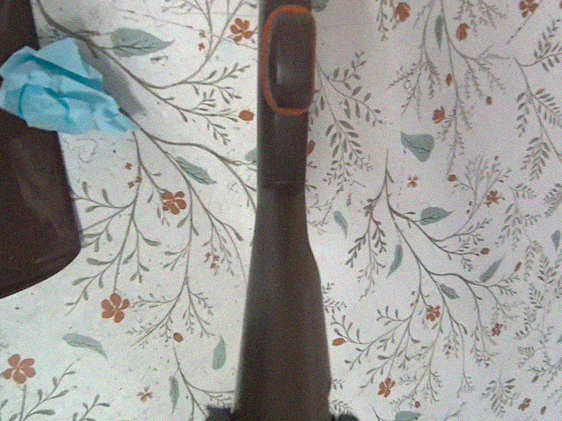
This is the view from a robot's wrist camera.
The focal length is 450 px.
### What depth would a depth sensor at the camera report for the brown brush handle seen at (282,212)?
~13.8 cm.

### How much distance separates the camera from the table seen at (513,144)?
~36.6 cm.

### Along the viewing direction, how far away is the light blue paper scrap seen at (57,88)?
~21.1 cm.

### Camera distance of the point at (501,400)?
~48.6 cm.

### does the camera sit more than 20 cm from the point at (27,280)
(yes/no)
Yes.

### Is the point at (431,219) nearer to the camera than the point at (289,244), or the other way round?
The point at (289,244).

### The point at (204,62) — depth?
~25.4 cm.

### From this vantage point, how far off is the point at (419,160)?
~33.5 cm.

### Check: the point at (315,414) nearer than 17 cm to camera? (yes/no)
Yes.

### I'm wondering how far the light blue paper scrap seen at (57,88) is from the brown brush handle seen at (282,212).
~14.1 cm.

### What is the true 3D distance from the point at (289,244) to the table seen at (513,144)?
~31.2 cm.

